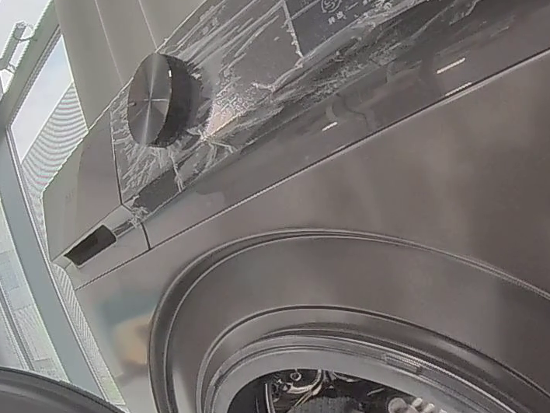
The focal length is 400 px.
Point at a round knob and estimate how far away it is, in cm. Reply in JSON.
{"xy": [158, 109], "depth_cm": 23.1}
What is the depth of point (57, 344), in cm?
232.7
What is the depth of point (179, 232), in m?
0.271
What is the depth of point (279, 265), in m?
0.240
